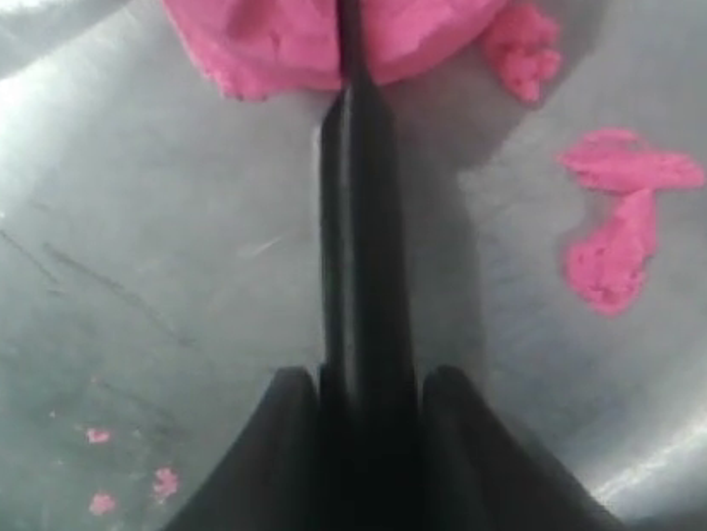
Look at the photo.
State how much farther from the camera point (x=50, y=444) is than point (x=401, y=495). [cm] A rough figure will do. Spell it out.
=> Five centimetres
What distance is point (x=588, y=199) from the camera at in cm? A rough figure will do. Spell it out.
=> Thirteen centimetres
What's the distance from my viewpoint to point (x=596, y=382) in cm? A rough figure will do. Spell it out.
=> Thirteen centimetres
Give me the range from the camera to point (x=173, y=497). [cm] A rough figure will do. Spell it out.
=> Fourteen centimetres
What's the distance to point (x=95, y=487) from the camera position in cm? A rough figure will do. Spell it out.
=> Fourteen centimetres
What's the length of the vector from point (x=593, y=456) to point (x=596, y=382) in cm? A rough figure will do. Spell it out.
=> One centimetre
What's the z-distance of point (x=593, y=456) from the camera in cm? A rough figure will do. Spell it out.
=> Thirteen centimetres
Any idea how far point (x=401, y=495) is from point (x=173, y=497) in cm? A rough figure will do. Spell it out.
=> Six centimetres
